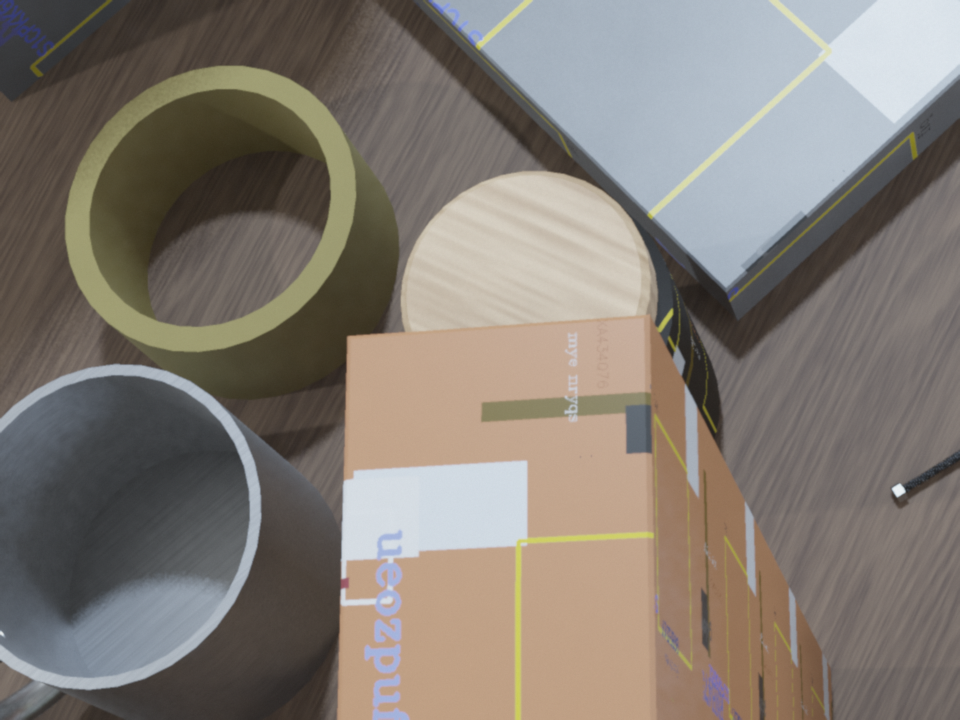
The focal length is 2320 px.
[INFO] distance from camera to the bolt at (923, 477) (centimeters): 65.8
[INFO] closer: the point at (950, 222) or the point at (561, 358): point at (561, 358)
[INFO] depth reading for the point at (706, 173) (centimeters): 67.7
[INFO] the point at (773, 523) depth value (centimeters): 66.8
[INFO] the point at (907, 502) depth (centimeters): 66.1
